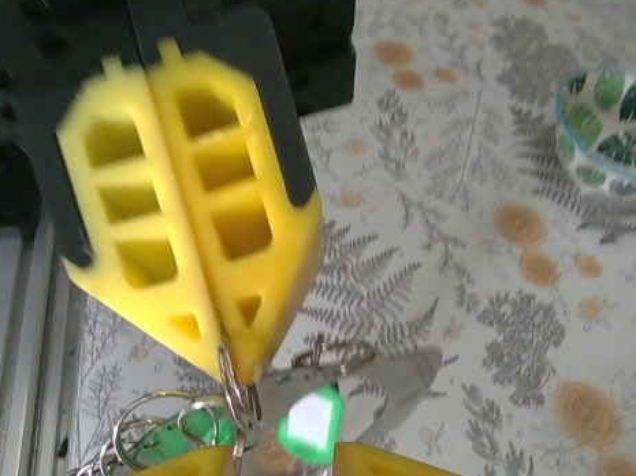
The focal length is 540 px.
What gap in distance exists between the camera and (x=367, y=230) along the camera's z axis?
15.79 inches

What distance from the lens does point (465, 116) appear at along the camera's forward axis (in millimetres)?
488

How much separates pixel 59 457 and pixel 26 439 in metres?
0.022

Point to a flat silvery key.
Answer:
(378, 383)

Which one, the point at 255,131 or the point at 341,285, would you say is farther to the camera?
the point at 341,285

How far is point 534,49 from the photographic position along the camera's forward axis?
56.0cm

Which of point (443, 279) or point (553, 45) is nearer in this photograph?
point (443, 279)

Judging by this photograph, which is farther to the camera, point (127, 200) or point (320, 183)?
point (320, 183)

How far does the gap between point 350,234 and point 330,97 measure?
24.2 centimetres

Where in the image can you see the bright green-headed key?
[312,421]

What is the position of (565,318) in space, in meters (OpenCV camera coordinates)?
(0.170, 0.055, 0.377)

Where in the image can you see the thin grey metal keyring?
[229,387]

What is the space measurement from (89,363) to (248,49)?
272 millimetres

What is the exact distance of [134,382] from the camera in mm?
312

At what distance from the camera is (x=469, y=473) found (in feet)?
1.006

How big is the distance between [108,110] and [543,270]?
0.365 meters

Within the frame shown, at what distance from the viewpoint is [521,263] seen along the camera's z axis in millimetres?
400

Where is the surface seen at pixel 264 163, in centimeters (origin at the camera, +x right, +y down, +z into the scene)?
(-1.0, -1.4, 10.2)

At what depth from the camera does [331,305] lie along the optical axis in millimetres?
360

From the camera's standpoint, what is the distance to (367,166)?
0.439 meters
